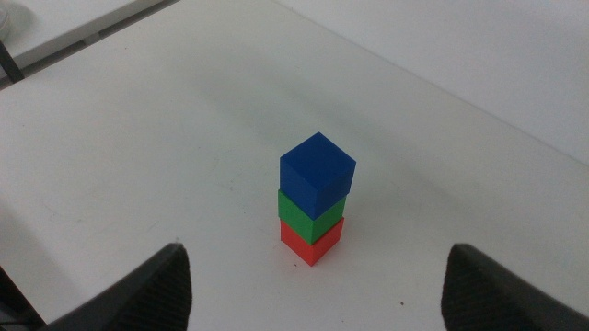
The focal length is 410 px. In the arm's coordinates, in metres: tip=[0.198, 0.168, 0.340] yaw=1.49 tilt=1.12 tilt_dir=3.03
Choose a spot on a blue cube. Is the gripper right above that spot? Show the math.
Blue cube: at (317, 166)
Going straight down, the gripper lands: below the picture
Gap right in the picture ~ 0.024 m
Gap up in the picture ~ 0.199 m
Picture right, in the arm's axes = (cos(yaw), sin(yaw)) = (cos(1.49), sin(1.49)) = (0.081, 0.997)
Picture up, in the arm's axes = (-sin(yaw), cos(yaw)) = (-0.997, 0.081)
Move = gap right * picture right + gap up * picture up = 0.024 * (0.081, 0.997) + 0.199 * (-0.997, 0.081) = (-0.196, 0.040) m
Target = tip + move = (0.198, 0.168) + (-0.196, 0.040) = (0.002, 0.208) m
Length of the move = sqrt((-0.196)**2 + 0.040**2) = 0.200 m
Lined up (within 0.02 m)? 0.200 >= 0.02, so no
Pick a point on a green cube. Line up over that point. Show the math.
Green cube: at (309, 229)
Going straight down, the gripper lands: below the picture
Gap right in the picture ~ 0.022 m
Gap up in the picture ~ 0.183 m
Picture right, in the arm's axes = (cos(yaw), sin(yaw)) = (cos(1.49), sin(1.49)) = (0.081, 0.997)
Picture up, in the arm's axes = (-sin(yaw), cos(yaw)) = (-0.997, 0.081)
Move = gap right * picture right + gap up * picture up = 0.022 * (0.081, 0.997) + 0.183 * (-0.997, 0.081) = (-0.181, 0.037) m
Target = tip + move = (0.198, 0.168) + (-0.181, 0.037) = (0.017, 0.205) m
Length of the move = sqrt((-0.181)**2 + 0.037**2) = 0.185 m
Lined up already (within 0.02 m)? 0.185 >= 0.02, so no
